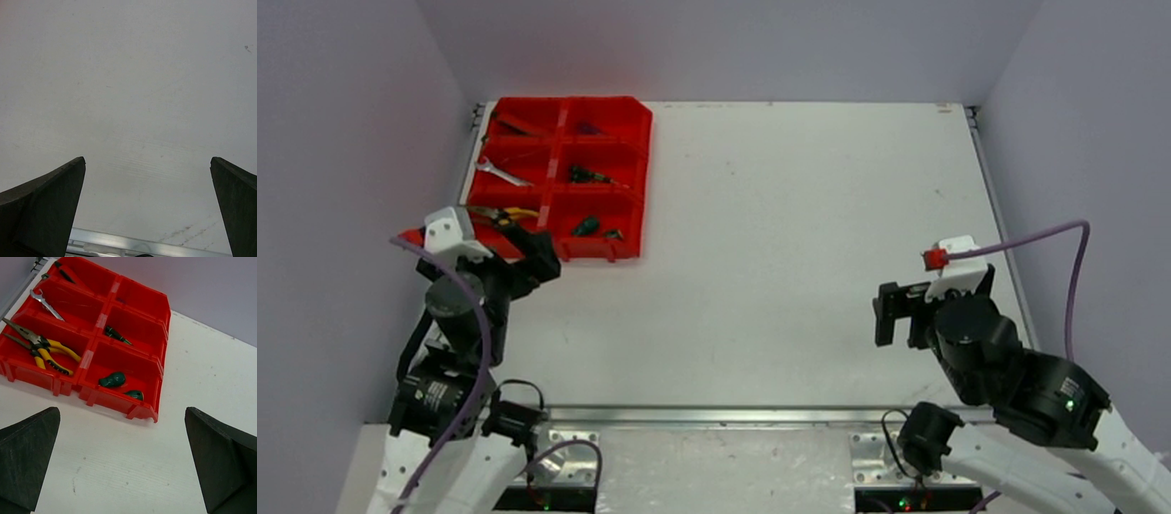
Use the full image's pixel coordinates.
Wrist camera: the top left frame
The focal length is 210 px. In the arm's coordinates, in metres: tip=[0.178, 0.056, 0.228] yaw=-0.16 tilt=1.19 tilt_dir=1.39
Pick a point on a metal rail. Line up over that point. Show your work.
Metal rail: at (136, 241)
Where the gripper would land: (140, 188)
Gap right in the image ≈ -0.005 m
Gap up in the image ≈ -0.085 m
Image right, in the arm's axes = (cos(yaw), sin(yaw)) = (cos(-0.16), sin(-0.16)) = (0.987, -0.159)
Image up, in the arm's axes = (-sin(yaw), cos(yaw)) = (0.159, 0.987)
Move = gap right × image right + gap up × image up = -0.005 × (0.987, -0.159) + (-0.085) × (0.159, 0.987) = (-0.018, -0.083) m
Goal = tip + move = (0.178, 0.056) + (-0.018, -0.083) = (0.160, -0.027) m
Length of the move = √((-0.018)² + (-0.083)²) = 0.085 m
Lined up before moving (within 0.02 m)? 0.085 ≥ 0.02, so no
